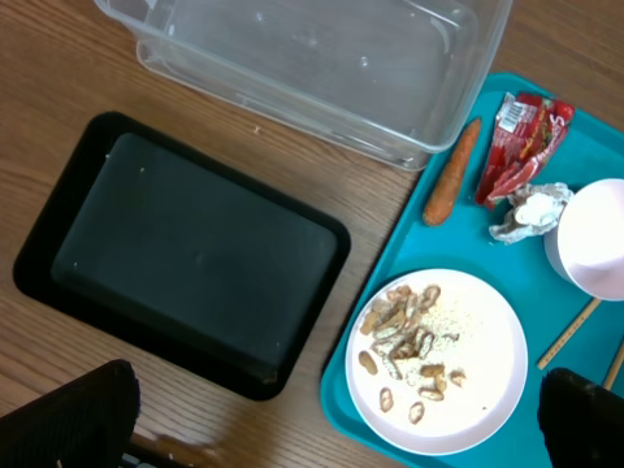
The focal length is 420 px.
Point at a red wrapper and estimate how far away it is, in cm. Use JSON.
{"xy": [534, 117], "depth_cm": 43.7}
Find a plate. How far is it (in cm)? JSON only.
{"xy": [464, 417], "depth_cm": 43.6}
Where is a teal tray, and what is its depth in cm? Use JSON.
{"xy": [597, 155], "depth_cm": 46.2}
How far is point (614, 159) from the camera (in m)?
0.46
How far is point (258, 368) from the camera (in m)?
0.43
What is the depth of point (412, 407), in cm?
43.2
